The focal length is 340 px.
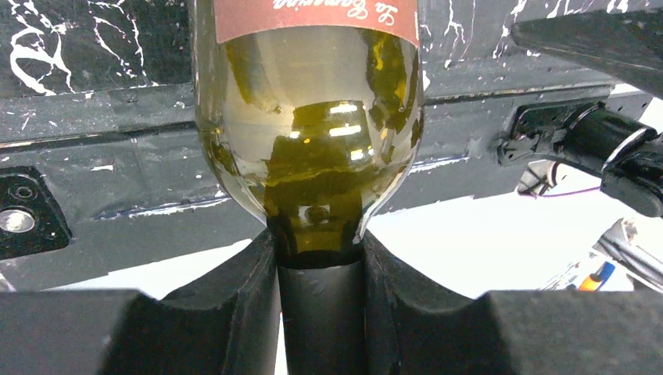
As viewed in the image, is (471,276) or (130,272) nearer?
(130,272)

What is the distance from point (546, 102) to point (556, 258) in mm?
369

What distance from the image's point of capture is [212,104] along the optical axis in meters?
0.097

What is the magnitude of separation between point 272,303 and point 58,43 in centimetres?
19.4

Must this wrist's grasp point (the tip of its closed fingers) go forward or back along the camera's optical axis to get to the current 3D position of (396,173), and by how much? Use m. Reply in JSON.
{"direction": "back", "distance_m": 0.041}

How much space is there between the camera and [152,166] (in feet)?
0.823

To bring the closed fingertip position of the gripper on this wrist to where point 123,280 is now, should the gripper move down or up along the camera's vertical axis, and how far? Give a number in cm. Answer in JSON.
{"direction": "down", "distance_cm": 6.3}

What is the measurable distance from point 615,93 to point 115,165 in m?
0.508

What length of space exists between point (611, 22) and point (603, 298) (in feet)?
0.528

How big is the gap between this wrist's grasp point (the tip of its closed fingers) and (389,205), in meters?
0.219

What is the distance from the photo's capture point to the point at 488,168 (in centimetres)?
37.9

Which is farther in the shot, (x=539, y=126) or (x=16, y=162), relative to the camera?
(x=539, y=126)

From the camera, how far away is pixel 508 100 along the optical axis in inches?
13.09

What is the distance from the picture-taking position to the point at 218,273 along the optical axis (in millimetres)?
91

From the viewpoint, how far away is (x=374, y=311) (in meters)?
0.093

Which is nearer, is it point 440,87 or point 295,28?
point 295,28

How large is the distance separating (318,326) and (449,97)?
0.267m

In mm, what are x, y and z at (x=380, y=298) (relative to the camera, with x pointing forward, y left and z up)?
(84, -14, -27)

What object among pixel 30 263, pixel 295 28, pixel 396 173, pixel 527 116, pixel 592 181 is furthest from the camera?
pixel 592 181

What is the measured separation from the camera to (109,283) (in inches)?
11.68

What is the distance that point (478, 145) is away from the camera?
1.160 feet

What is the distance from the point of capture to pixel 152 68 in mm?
210

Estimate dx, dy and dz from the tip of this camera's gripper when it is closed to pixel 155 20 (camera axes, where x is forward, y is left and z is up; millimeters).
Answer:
(46, 97, 117)

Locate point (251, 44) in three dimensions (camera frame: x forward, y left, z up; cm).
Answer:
(8.9, 1.9, 3.9)

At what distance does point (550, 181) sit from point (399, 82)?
1.430 ft

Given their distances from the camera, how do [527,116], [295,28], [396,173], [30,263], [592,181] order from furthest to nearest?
[592,181] > [527,116] > [30,263] > [396,173] > [295,28]

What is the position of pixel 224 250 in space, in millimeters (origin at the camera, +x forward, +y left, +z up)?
(318, 95, -56)
